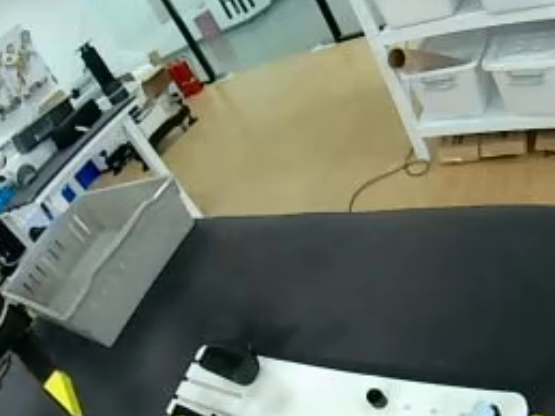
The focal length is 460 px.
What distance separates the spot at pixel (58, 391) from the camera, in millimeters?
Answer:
312 millimeters, roughly.
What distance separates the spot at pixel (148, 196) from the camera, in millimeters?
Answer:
668 millimeters, roughly.
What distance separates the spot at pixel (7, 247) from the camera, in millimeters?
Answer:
2896 millimeters, roughly.
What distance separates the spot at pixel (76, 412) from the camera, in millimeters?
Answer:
307 millimeters, roughly.
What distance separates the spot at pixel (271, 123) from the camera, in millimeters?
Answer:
2950 millimeters, roughly.
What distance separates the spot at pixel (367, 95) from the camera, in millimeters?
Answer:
2565 millimeters, roughly.
